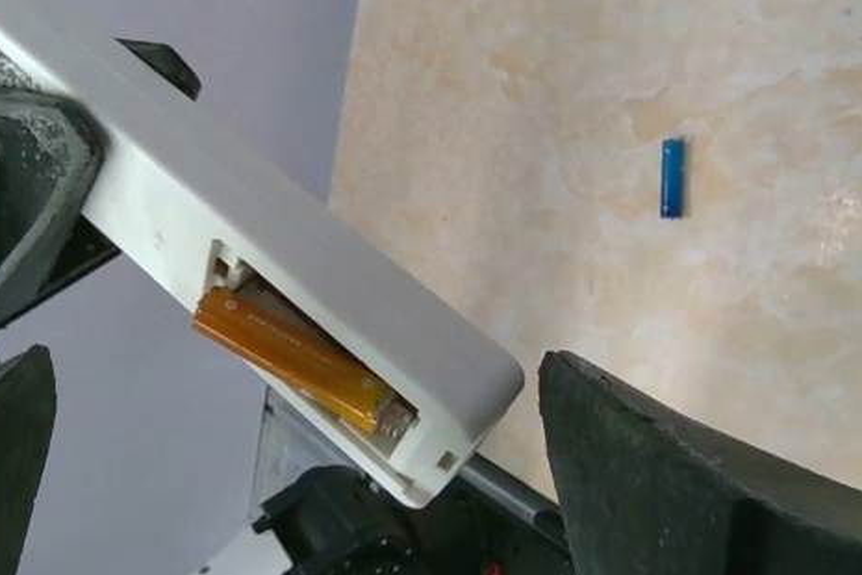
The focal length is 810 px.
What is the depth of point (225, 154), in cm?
15.9
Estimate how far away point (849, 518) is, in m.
0.075
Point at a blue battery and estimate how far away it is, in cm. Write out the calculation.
Location: (673, 147)
Edges: (670, 218), (674, 138)
Size in the image = sqrt((674 - 670)^2 + (218 - 138)^2) = 80 px
True size: about 4.3 cm
Distance from the camera = focal length * true size / size in the image = 810 * 4.3 / 80 = 43.5 cm
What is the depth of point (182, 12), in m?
0.694
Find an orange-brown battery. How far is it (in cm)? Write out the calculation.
Location: (254, 332)
Edges: (202, 298), (385, 411)
Size in the image = sqrt((385 - 202)^2 + (411 - 298)^2) = 215 px
True size: about 4.3 cm
Distance from the camera = focal length * true size / size in the image = 810 * 4.3 / 215 = 16.2 cm
